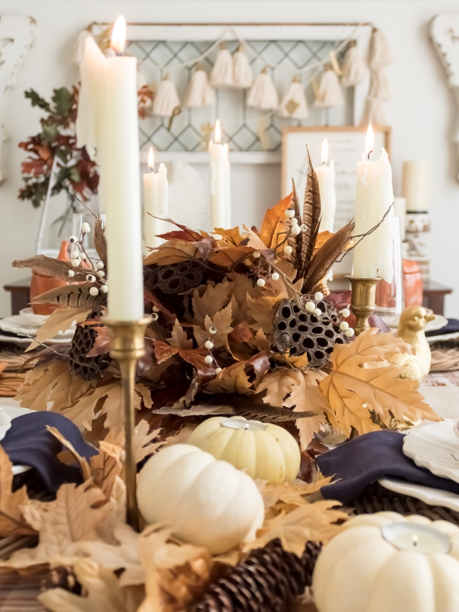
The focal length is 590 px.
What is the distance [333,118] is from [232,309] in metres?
2.10

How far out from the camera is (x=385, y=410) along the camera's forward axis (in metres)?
0.55

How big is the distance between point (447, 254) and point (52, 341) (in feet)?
6.74

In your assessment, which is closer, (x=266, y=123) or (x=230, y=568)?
(x=230, y=568)

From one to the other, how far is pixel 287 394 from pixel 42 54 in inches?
94.0

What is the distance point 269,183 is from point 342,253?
78.4 inches

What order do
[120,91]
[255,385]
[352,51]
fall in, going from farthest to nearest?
1. [352,51]
2. [255,385]
3. [120,91]

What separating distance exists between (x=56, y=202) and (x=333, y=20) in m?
1.41

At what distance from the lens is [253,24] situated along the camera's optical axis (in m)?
2.46

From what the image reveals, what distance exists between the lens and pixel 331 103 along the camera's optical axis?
95.7 inches

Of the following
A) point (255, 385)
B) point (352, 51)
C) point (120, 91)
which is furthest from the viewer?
point (352, 51)

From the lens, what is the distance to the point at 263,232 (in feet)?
2.33

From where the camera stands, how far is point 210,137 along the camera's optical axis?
8.29 ft

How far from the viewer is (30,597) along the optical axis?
0.36 metres

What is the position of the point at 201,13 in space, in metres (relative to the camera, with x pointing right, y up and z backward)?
(-0.12, 1.23, -2.48)

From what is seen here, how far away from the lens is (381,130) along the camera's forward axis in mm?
2479

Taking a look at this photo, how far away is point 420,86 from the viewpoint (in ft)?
8.38

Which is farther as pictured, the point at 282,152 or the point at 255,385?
the point at 282,152

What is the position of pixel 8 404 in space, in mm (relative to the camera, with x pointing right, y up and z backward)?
(-309, -137, -827)

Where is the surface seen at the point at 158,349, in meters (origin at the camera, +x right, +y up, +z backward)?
(-0.07, -0.04, -0.59)

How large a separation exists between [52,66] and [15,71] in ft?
0.49

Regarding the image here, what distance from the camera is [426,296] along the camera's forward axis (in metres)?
2.05

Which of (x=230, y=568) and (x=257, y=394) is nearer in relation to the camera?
(x=230, y=568)
